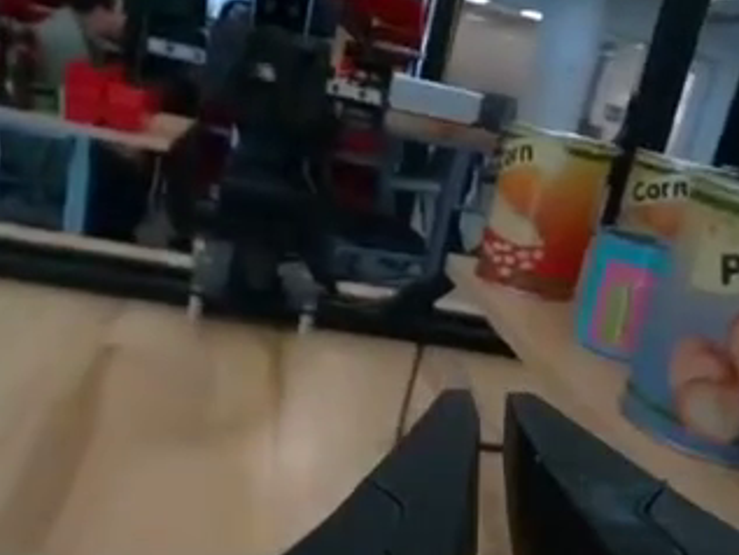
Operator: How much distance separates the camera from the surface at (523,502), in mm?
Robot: approximately 92 mm
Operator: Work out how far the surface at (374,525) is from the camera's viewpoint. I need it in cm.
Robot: approximately 6.6 cm
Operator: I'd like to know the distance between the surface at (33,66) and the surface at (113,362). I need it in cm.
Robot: approximately 233.8 cm
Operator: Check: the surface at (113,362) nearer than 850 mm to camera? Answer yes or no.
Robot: yes
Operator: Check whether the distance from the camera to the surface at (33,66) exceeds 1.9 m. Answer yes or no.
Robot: yes
